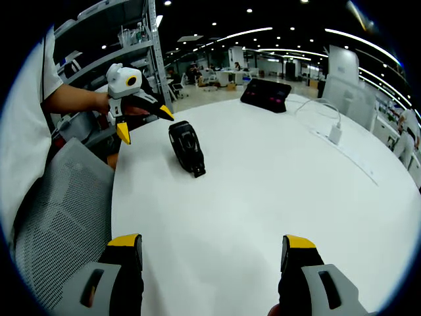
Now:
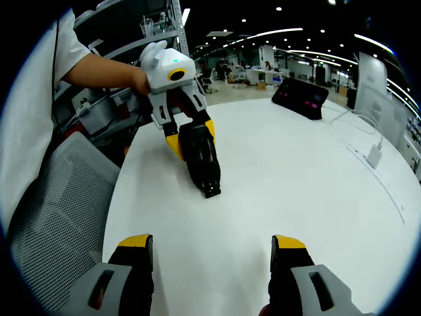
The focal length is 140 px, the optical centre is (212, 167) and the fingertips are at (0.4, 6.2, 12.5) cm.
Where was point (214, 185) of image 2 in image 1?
[200, 167]
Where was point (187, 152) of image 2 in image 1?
[178, 144]
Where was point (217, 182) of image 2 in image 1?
[202, 165]
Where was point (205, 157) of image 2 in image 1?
[192, 146]
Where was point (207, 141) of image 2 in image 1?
[192, 134]
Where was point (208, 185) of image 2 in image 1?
[195, 168]
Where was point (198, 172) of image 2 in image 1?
[187, 158]
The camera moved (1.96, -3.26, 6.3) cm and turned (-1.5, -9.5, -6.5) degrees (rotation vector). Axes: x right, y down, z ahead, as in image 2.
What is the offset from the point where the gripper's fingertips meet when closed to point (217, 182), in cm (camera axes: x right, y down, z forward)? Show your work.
Match in image 1: (202, 165)
Lens distortion: small
Without the rotation = (202, 165) rotated by (1.5, 9.5, 6.5) degrees = (226, 162)
Shift in y = 162 - 182 = -20 px
Pixels from centre = 162 - 167 = -5 px
Depth = (focal length · move down - pixels from centre · move ahead) / shift = (140 · (-3.26) - (-5) · 6.3) / (-20) = (-456.4 - (-31.5)) / (-20) = -424.9 / (-20) = 21.2 cm
Right of the camera ≈ 0.9 cm
Down from the camera ≈ 2.4 cm
Offset = (right, down, depth) - fingertips = (0.9, 2.4, 21.2) - (0.4, 6.2, 12.5) = (0.5, -3.8, 8.7) cm
Is that point where the fingertips would close? no
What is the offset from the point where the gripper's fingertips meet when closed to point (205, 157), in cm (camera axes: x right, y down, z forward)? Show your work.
Match in image 1: (192, 146)
Lens distortion: too large to triangulate
Depth ≈ 19.6 cm
Right of the camera = (x - centre x) · depth / focal length = (205 - 212) · 19.6 / 140 = -1.0 cm
Down from the camera = (y - centre y) · depth / focal length = (157 - 167) · 19.6 / 140 = -1.4 cm
Offset = (right, down, depth) - fingertips = (-1.0, -1.4, 19.6) - (0.4, 6.2, 12.5) = (-1.4, -7.6, 7.1) cm
Is that point where the fingertips would close? no
